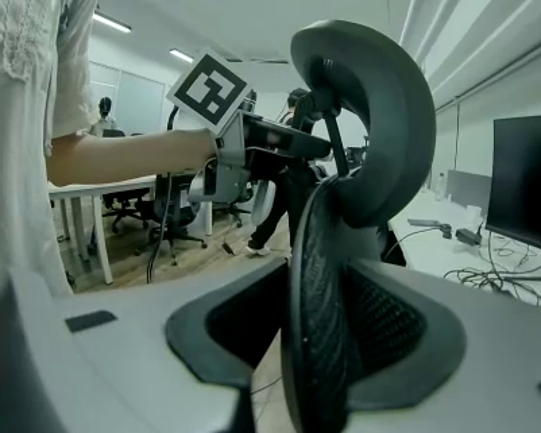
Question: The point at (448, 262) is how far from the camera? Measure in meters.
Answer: 0.491

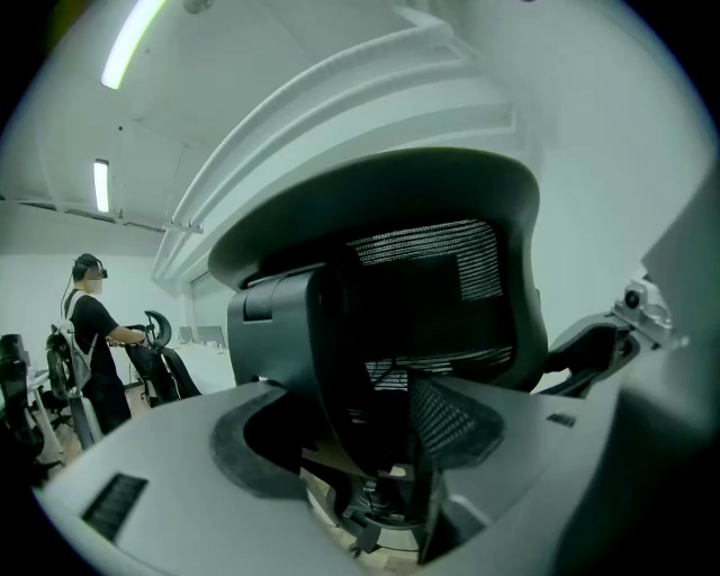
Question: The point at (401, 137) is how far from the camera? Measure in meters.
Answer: 0.787

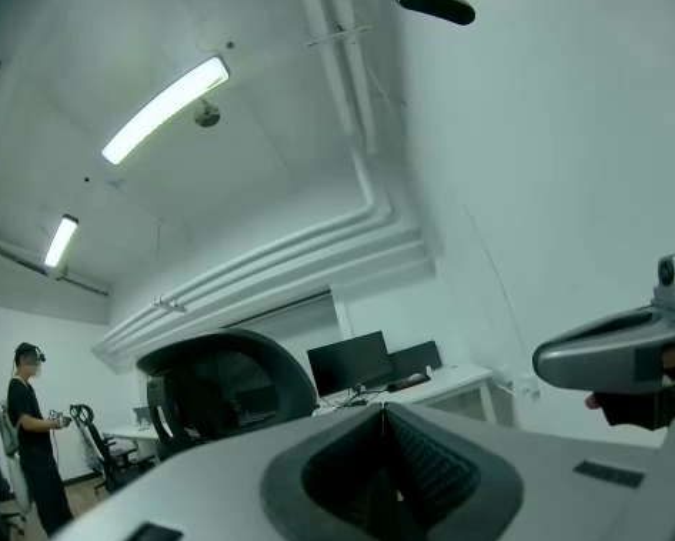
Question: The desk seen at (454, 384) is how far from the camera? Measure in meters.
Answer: 1.036

